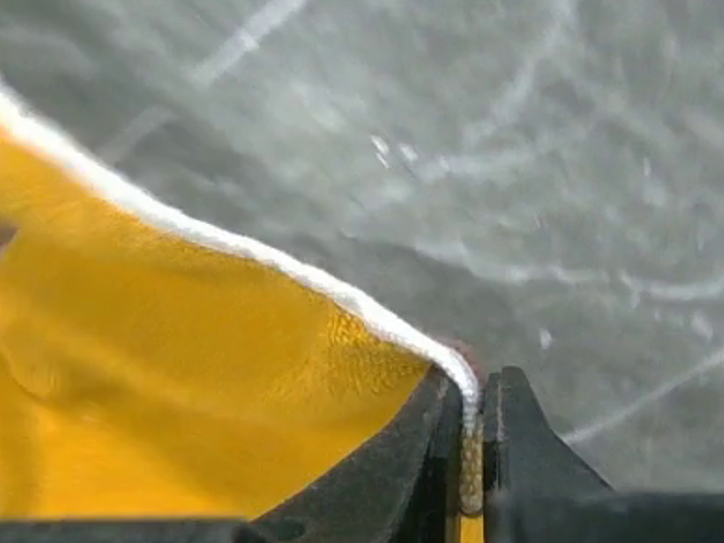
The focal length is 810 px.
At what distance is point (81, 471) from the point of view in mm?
275

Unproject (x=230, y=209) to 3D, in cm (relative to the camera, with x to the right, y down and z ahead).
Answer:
(-4.5, -2.2, 30.0)

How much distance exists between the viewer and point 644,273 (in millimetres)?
271

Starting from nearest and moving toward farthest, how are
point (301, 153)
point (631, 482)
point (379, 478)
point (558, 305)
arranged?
point (379, 478) → point (631, 482) → point (558, 305) → point (301, 153)

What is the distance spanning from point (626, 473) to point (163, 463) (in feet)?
0.482

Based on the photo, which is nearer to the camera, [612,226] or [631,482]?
[631,482]

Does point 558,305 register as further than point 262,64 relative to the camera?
No

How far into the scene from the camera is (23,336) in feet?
0.901

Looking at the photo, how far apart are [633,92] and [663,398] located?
11.6 cm

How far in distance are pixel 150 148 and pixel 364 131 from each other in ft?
0.254

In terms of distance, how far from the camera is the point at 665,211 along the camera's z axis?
27.7cm

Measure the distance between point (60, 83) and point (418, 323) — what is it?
0.164m

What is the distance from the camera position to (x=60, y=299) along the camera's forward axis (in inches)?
10.33

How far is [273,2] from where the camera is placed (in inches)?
12.84

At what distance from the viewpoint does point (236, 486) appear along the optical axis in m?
0.257

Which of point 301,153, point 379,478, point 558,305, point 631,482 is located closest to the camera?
point 379,478

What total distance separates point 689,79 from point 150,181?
0.665 feet

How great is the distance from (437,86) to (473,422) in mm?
213

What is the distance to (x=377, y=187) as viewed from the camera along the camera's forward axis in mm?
295

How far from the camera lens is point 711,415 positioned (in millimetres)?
252

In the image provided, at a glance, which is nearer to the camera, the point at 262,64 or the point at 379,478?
the point at 379,478

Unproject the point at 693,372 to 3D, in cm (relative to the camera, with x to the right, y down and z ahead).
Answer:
(11.1, 3.4, 25.8)

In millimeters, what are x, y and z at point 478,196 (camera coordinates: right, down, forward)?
(42, -27, 289)
